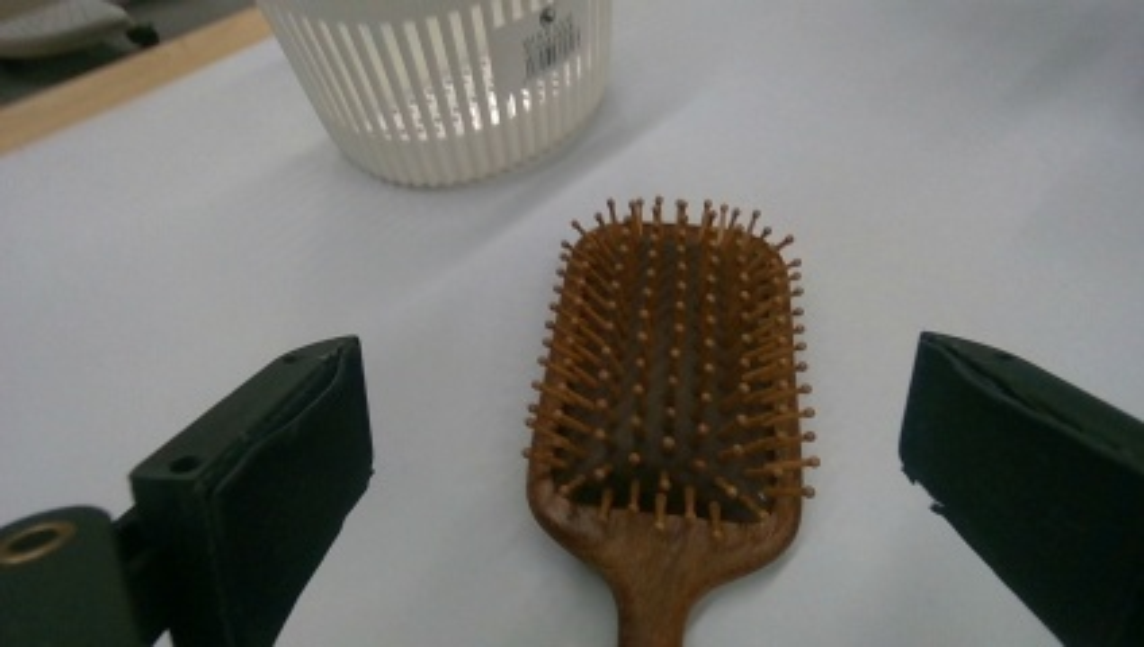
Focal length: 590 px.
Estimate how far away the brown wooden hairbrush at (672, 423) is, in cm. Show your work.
True size ≈ 8.1 cm
Edges: (530, 423), (799, 423)
Size in the image = 799 − 530 = 269 px
Distance = focal length × true size / size in the image = 590 × 8.1 / 269 = 17.8 cm
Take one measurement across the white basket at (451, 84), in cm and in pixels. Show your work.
True size ≈ 13.4 cm
Edges: (306, 93), (603, 93)
Size in the image = 603 − 306 = 297 px
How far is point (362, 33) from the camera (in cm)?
20.6
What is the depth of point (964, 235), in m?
0.24
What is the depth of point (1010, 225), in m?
0.24
